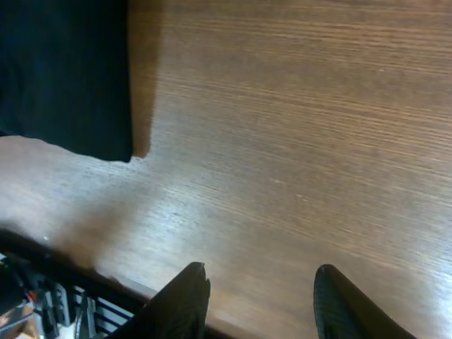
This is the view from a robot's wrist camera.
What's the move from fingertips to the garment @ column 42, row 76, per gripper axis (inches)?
left by 8.4, then up by 0.9, then forward by 9.4
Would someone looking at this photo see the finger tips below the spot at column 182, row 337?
no
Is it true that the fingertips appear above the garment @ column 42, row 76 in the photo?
no
